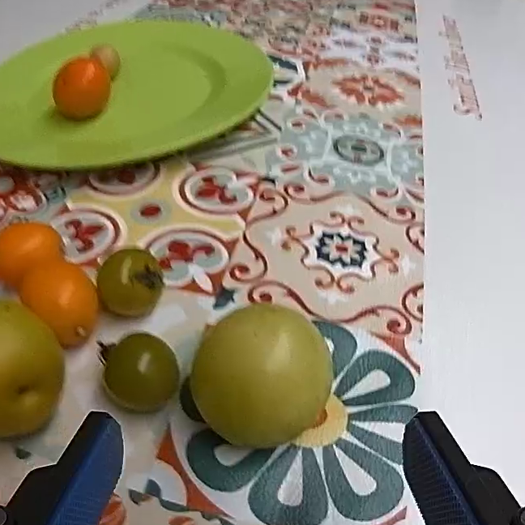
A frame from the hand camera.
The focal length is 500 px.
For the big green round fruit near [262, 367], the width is 0.047 m.
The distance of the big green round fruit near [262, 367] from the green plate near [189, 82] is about 0.256 m.
